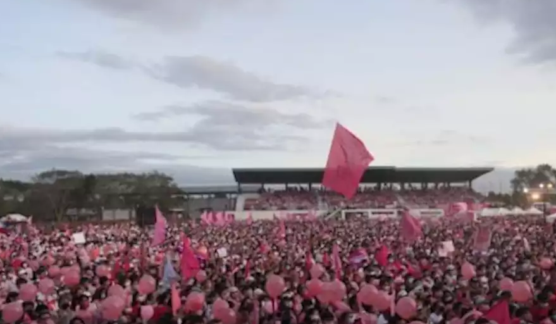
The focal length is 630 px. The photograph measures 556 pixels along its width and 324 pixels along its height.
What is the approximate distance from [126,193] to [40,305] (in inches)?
2163

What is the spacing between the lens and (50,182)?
62.8 meters

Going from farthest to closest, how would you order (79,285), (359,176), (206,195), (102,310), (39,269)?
(206,195) > (39,269) > (79,285) > (359,176) > (102,310)

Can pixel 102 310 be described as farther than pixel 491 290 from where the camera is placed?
No

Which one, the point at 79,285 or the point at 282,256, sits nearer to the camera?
the point at 79,285

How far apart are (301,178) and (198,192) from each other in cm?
2004

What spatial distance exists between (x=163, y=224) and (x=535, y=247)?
11236mm

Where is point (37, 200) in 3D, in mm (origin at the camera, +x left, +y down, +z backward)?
(21579, 3483, -57765)

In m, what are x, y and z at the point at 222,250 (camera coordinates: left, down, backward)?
(1.57, 2.55, -18.00)

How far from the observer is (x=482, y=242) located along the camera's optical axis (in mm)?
16301

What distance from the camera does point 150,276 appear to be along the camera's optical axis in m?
11.0

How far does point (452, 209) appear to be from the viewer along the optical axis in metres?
30.1

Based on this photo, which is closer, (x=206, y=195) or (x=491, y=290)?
(x=491, y=290)

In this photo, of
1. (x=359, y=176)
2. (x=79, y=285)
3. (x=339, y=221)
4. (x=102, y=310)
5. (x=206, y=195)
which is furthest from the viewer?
(x=206, y=195)

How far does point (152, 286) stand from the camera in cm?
1061

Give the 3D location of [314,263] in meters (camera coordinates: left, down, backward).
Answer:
(-0.79, 2.18, -13.35)

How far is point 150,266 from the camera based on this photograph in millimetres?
16068

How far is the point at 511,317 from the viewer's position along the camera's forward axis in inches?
299

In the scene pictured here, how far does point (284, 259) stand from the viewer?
1627 cm

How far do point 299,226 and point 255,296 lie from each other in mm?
24004

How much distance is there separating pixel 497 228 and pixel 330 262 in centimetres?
1428

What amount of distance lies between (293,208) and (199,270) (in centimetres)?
3839

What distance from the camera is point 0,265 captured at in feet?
56.4
